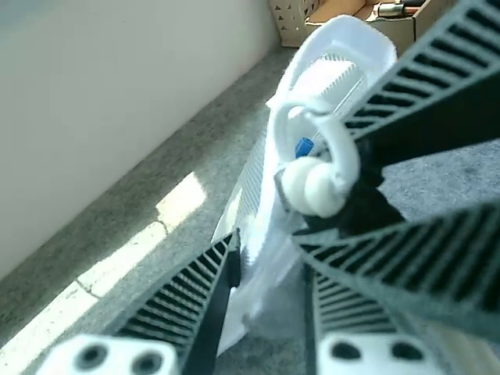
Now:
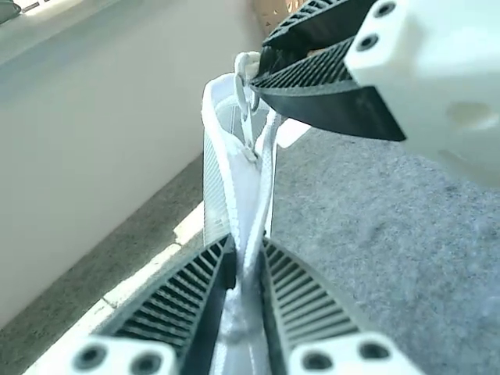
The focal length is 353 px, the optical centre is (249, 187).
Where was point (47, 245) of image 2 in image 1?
[14, 220]
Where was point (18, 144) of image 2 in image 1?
out of view
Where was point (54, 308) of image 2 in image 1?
[22, 289]
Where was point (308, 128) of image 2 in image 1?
hidden
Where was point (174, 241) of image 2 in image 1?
[156, 219]
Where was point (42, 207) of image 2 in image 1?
[6, 178]
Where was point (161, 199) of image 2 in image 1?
[143, 171]
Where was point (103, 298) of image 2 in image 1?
[77, 280]
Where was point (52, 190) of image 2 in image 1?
[17, 158]
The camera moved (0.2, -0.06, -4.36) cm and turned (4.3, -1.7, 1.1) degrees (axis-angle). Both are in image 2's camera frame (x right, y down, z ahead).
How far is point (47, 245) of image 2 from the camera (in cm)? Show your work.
Same point in image 1: (14, 220)
Lens distortion: small
Corrected for the turn = (14, 220) rotated by (-4.3, 1.7, -1.1) degrees = (27, 250)
Disparity in x = 27 - 47 = -20 px
Pixels from centre = 27 - 249 = -222 px
Depth = (focal length * move right - pixels from centre * move ahead) / disparity = (353 * 0.2 - (-222) * (-4.36)) / (-20) = (70.6 - 967.92) / (-20) = -897.32 / (-20) = 44.9 cm
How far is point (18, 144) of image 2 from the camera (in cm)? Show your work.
Same point in image 1: out of view, so can't triangulate
Estimated depth ~ 39.9 cm
